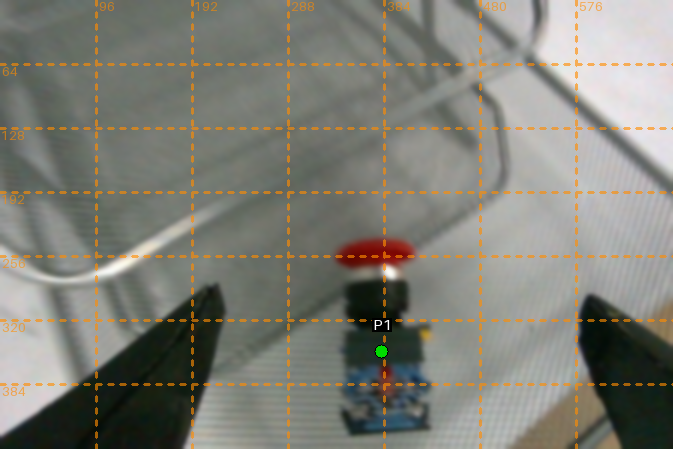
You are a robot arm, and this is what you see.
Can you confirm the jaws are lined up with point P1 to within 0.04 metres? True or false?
false
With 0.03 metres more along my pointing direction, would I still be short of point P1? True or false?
true
